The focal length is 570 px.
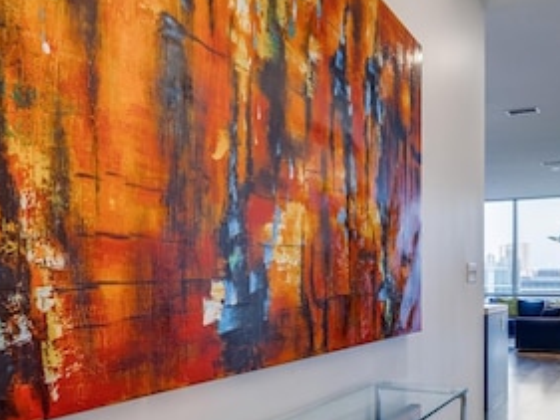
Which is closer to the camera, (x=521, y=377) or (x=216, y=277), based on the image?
(x=216, y=277)

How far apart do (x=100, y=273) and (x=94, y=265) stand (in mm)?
17

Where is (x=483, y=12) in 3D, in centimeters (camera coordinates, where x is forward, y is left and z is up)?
(364, -131, 125)

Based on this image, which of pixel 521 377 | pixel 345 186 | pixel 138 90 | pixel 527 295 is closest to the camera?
pixel 138 90

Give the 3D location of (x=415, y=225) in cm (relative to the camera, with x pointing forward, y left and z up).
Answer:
(233, -57, -7)

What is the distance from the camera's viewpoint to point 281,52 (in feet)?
4.97

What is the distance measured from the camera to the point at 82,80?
102cm

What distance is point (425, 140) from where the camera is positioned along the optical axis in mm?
2532

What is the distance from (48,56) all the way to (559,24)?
12.5ft

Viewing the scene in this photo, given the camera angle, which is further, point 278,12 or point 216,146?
point 278,12

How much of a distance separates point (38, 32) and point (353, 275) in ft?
3.66

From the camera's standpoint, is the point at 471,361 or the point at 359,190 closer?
the point at 359,190

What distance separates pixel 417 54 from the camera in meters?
2.42

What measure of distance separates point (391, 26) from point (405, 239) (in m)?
0.79

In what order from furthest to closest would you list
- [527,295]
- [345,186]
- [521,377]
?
[527,295], [521,377], [345,186]

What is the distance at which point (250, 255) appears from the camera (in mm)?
1332

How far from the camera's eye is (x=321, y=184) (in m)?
1.66

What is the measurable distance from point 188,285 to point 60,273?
0.27 meters

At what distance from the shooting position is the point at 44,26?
0.97 metres

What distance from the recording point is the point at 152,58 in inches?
45.0

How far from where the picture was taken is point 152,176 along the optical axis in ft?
3.65

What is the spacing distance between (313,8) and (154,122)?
74 cm

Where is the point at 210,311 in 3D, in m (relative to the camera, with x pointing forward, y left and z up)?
(1.21, 0.14, -0.21)
